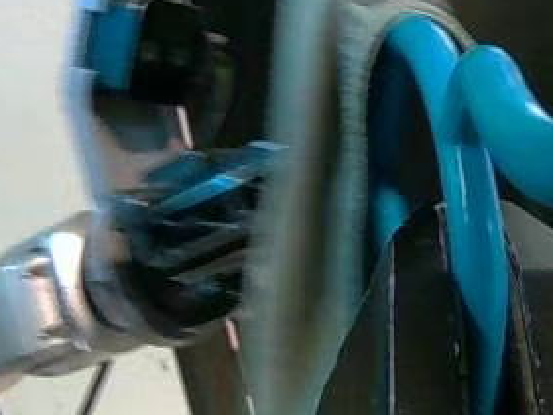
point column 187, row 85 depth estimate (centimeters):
32.5
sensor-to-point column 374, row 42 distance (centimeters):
10.2
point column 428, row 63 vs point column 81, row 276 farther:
point column 81, row 276
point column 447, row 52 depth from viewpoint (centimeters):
8.5
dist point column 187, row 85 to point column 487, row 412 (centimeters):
26.9
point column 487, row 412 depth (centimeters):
7.0
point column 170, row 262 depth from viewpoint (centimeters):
29.4
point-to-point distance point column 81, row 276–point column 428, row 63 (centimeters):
25.0
